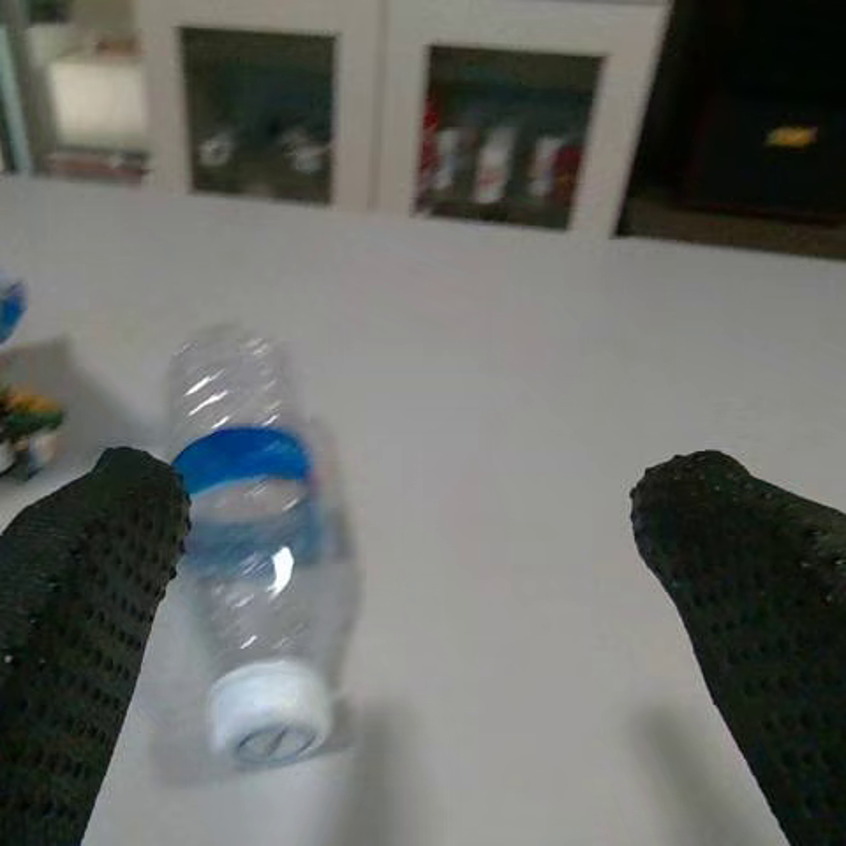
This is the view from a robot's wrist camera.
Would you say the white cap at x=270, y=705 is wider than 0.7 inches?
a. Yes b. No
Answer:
a. Yes
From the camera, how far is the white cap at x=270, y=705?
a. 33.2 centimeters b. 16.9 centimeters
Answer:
b. 16.9 centimeters
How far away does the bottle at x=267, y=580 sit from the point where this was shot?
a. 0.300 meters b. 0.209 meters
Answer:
b. 0.209 meters
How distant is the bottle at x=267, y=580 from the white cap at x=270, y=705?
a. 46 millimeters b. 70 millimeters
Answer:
a. 46 millimeters
